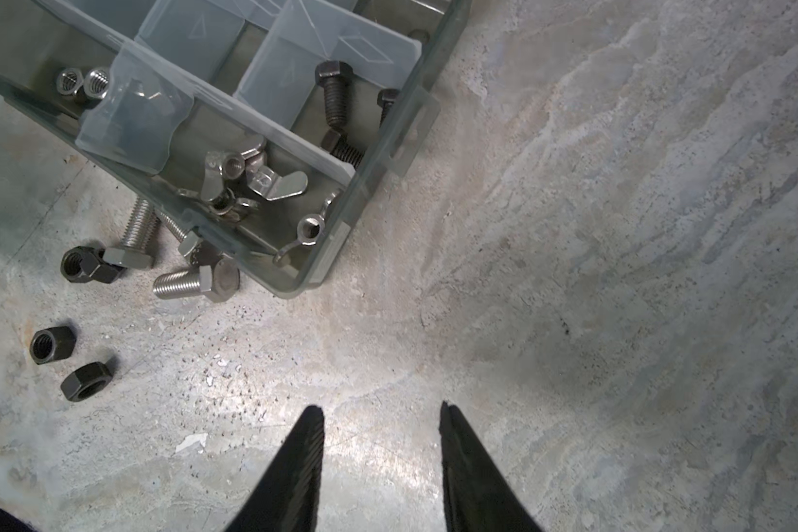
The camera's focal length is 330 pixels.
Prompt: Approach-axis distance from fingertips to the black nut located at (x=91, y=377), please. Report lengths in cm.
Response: 8.3

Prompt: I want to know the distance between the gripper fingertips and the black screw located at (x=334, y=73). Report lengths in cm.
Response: 17.7

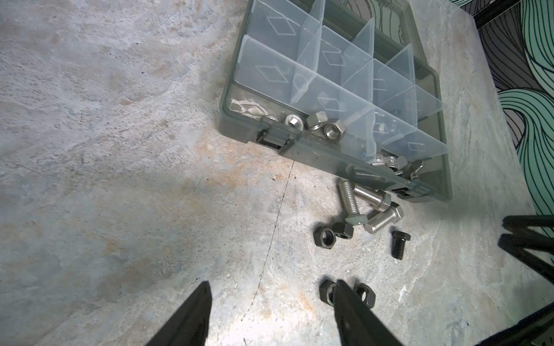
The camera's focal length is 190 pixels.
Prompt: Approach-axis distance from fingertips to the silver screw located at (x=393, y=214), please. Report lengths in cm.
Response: 13.4

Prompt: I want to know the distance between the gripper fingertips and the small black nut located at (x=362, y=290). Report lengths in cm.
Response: 16.8

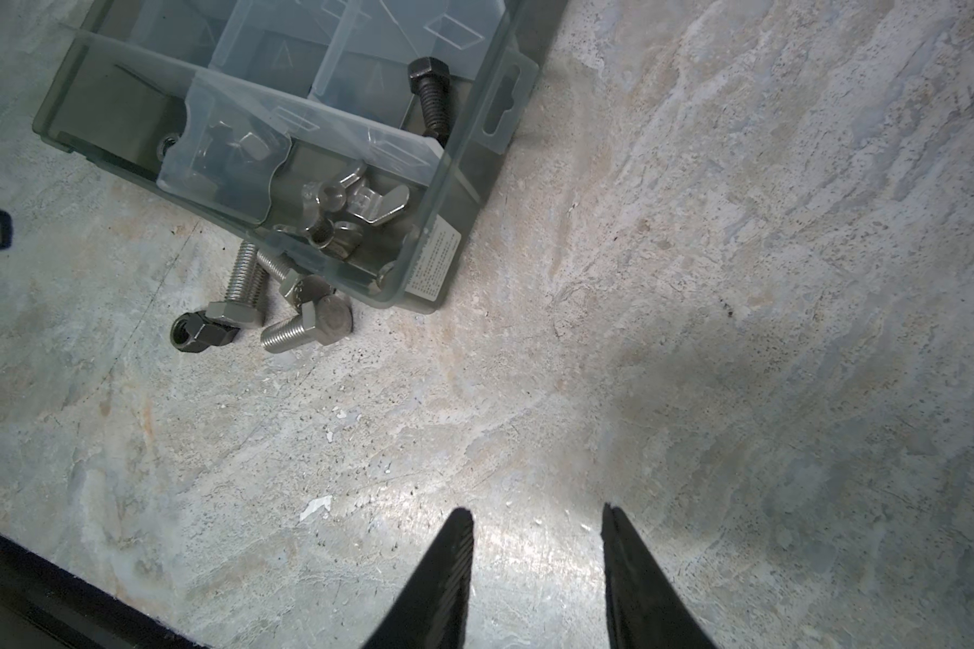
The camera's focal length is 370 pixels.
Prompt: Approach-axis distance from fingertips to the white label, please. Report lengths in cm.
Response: 10.7

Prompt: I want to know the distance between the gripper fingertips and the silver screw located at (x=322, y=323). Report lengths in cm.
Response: 15.3

